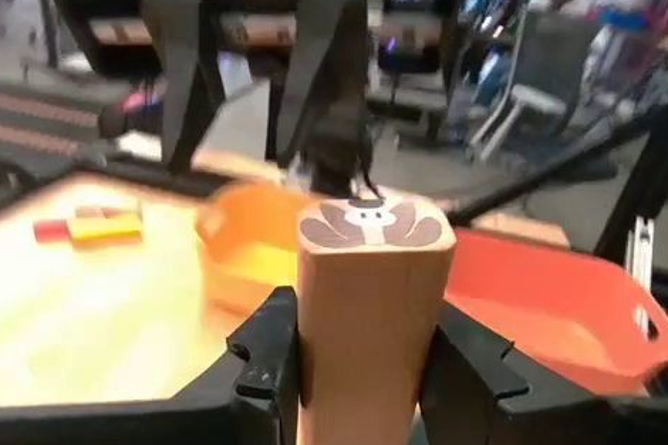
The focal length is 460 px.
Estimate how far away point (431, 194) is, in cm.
276.6
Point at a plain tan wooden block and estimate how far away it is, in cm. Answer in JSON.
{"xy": [375, 243], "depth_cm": 7.7}
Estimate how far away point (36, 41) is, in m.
4.154
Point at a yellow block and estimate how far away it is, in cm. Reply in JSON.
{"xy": [94, 231], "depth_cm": 51.0}
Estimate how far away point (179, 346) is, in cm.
40.0
